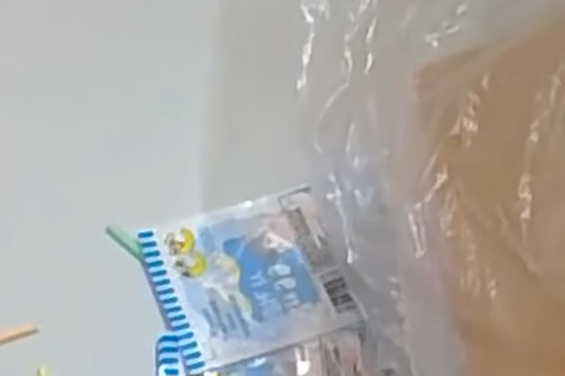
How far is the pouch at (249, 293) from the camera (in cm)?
38.0
